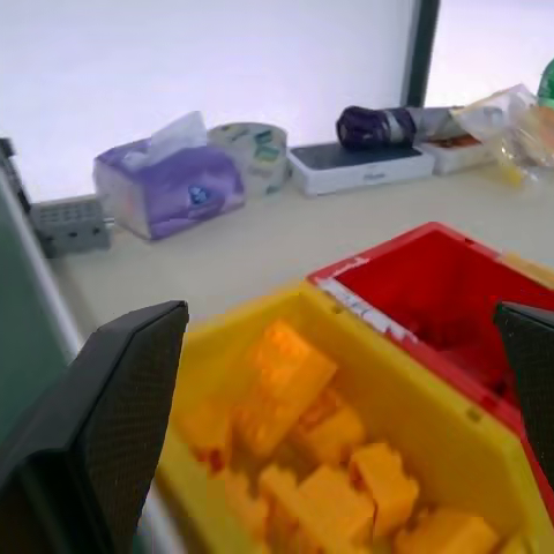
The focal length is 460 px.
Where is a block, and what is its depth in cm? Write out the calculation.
Position in the image: (376, 472)
Opposite edges: (369, 446), (401, 524)
Span in pixels = √((401 - 369)² + (524 - 446)²) = 84 px
Physical span ≈ 3.7 cm
Distance = focal length × physical span / span in pixels = 460 × 3.7 / 84 = 20.3 cm
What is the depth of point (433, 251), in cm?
32.3
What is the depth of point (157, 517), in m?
0.157
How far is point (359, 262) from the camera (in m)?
0.284
